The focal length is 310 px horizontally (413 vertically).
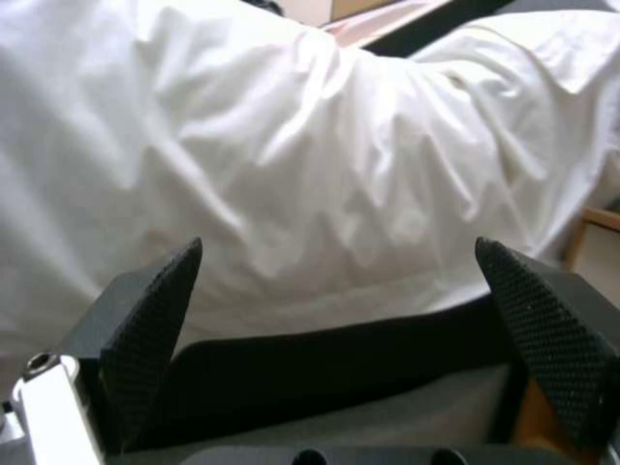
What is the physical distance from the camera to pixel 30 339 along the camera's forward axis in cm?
23.3

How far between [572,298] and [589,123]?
36.5cm

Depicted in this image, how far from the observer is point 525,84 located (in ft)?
1.101

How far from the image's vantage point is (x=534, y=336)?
0.091 meters

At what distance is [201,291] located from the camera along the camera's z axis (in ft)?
0.885

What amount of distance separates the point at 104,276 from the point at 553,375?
27.1 cm

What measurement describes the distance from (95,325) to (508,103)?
1.291 feet

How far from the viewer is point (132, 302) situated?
82mm

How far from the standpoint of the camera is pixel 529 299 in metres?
0.092

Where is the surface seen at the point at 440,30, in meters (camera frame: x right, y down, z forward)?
(0.171, -0.200, 0.409)

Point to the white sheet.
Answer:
(290, 130)

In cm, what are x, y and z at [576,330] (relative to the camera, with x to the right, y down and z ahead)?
(6.6, 1.8, 7.6)

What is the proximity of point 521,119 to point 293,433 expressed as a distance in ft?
1.272

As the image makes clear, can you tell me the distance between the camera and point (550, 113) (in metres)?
0.338

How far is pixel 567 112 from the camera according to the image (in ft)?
1.108
